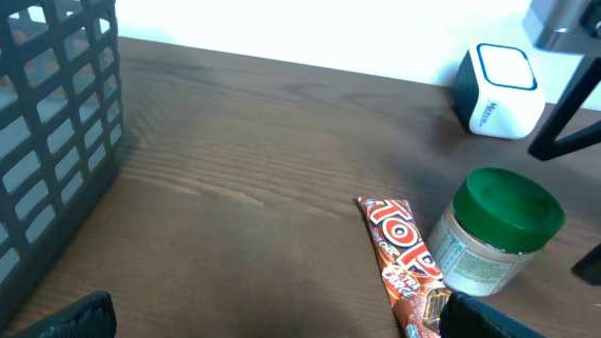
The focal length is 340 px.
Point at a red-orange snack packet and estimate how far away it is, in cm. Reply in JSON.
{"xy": [418, 293], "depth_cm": 24.6}
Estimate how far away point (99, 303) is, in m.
0.089
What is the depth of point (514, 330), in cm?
6.9
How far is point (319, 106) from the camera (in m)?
0.476
